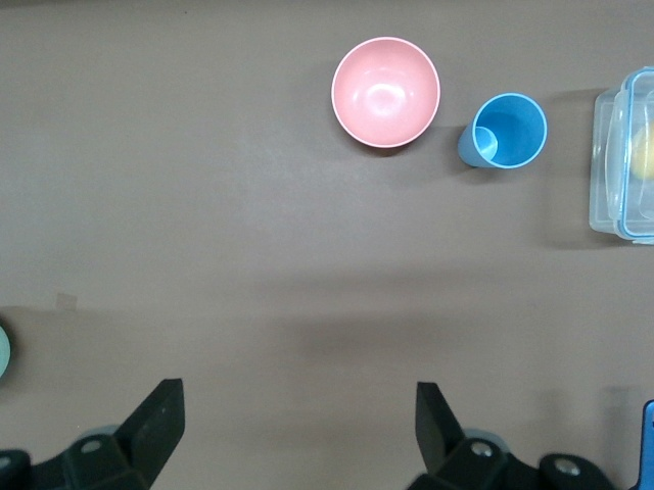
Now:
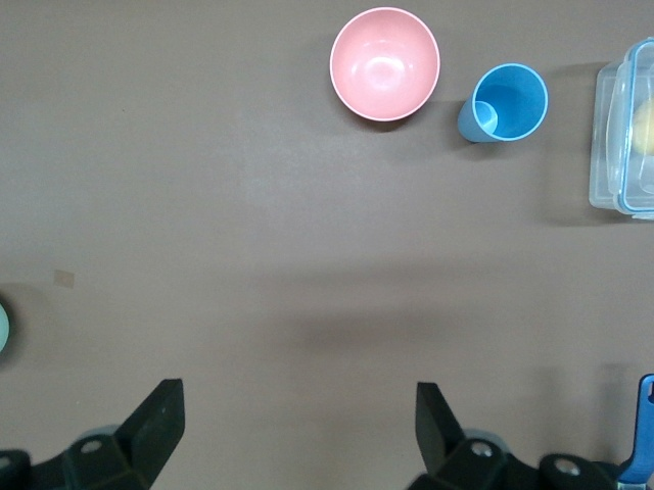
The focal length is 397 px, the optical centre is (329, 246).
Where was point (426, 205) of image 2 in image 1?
[427, 229]
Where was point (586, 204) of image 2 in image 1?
[586, 228]
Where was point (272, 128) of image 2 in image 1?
[274, 153]
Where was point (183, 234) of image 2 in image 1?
[185, 257]
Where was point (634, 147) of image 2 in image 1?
[632, 173]
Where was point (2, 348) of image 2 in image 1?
[2, 374]
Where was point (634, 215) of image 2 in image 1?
[634, 241]
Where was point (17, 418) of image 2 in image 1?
[17, 442]
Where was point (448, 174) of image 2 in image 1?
[449, 198]
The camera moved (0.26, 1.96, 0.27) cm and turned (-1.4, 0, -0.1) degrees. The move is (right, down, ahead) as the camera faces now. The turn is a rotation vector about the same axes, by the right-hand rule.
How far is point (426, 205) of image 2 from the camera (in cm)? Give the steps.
Match in image 1: (427, 229)
Lens distortion: small
Corrected for the turn = (427, 229) rotated by (1.4, 0, 0.1) degrees = (427, 219)
Parallax in y = 219 - 205 = 14 px
Pixels from centre = 219 - 246 = -27 px
Depth = (focal length * move down - pixels from centre * move ahead) / parallax = (397 * 1.96 - (-27) * 0.27) / 14 = (778.12 - (-7.29)) / 14 = 785.41 / 14 = 56.1 cm
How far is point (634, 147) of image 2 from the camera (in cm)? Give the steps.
Match in image 1: (632, 173)
Lens distortion: small
Corrected for the turn = (632, 173) rotated by (1.4, 0, 0.1) degrees = (634, 163)
Parallax in y = 163 - 147 = 16 px
Pixels from centre = 163 - 246 = -83 px
Depth = (focal length * move down - pixels from centre * move ahead) / parallax = (397 * 1.96 - (-83) * 0.27) / 16 = (778.12 - (-22.41)) / 16 = 800.53 / 16 = 50.0 cm
